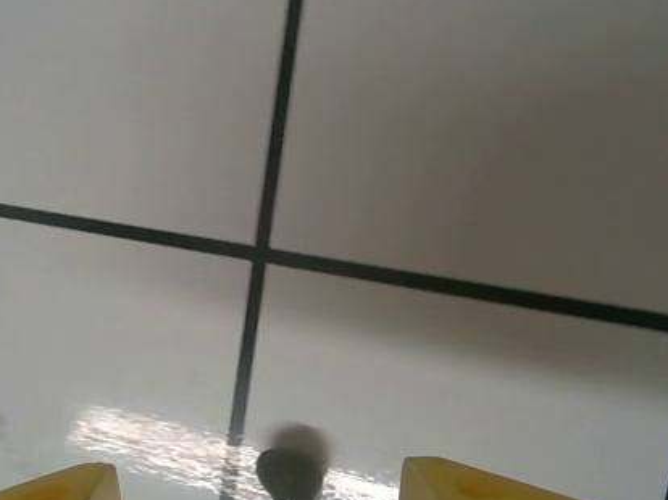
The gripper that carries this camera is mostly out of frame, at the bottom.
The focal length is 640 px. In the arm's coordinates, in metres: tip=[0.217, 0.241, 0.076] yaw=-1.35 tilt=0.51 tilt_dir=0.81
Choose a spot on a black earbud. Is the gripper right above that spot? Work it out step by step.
Black earbud: at (289, 484)
Going straight down, the gripper lands at: (337, 385)
Error right in the image ~ -0.011 m
Error up in the image ~ -0.023 m
Image right, in the arm's axes = (cos(yaw), sin(yaw)) = (cos(-1.35), sin(-1.35)) = (0.219, -0.976)
Image up, in the arm's axes = (-sin(yaw), cos(yaw)) = (0.976, 0.219)
Move = error right * image right + error up * image up = -0.011 * (0.219, -0.976) + (-0.023) * (0.976, 0.219) = (-0.025, 0.006) m
New position = tip + move = (0.217, 0.241) + (-0.025, 0.006) = (0.192, 0.247) m
Length of the move = sqrt((-0.025)**2 + 0.006**2) = 0.026 m
Lined up (within 0.02 m)? 0.026 >= 0.02, so no
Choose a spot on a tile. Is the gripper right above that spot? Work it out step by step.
Tile: at (504, 76)
Going straight down, the gripper lands at: (337, 385)
Error right in the image ~ 0.039 m
Error up in the image ~ 0.071 m
Image right, in the arm's axes = (cos(yaw), sin(yaw)) = (cos(-1.35), sin(-1.35)) = (0.219, -0.976)
Image up, in the arm's axes = (-sin(yaw), cos(yaw)) = (0.976, 0.219)
Move = error right * image right + error up * image up = 0.039 * (0.219, -0.976) + 0.071 * (0.976, 0.219) = (0.078, -0.023) m
New position = tip + move = (0.217, 0.241) + (0.078, -0.023) = (0.295, 0.218) m
Length of the move = sqrt(0.078**2 + (-0.023)**2) = 0.081 m
Lined up (within 0.02 m)? 0.081 >= 0.02, so no
